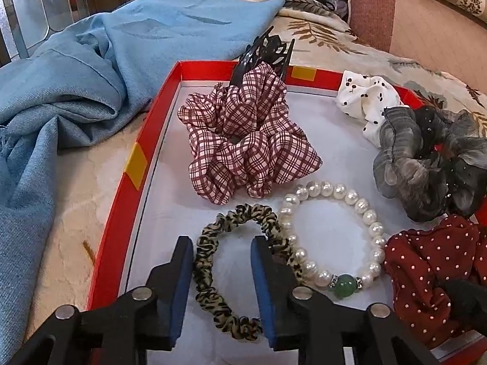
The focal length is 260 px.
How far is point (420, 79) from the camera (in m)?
0.33
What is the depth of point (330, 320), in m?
0.06
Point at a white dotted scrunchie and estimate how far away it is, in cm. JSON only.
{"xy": [368, 97], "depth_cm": 18.4}
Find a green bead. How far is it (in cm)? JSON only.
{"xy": [345, 286], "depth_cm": 11.0}
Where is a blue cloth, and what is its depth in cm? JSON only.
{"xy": [27, 143], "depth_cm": 16.3}
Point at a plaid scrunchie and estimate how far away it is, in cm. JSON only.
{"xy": [250, 143], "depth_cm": 13.5}
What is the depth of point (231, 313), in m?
0.10
